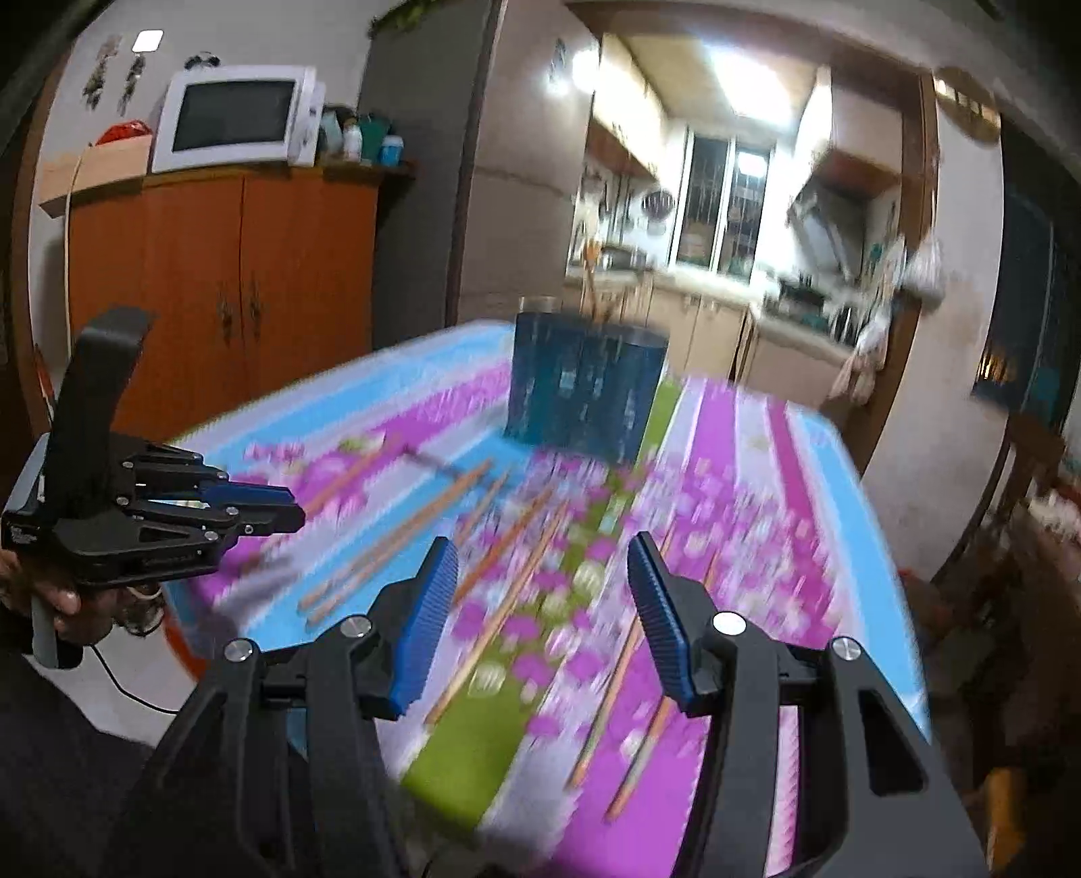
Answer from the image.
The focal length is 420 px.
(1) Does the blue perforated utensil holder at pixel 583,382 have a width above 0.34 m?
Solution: nope
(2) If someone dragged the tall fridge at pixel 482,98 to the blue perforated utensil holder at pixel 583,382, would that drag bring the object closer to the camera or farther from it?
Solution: closer
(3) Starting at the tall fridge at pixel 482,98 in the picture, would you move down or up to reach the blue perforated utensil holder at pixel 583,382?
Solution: down
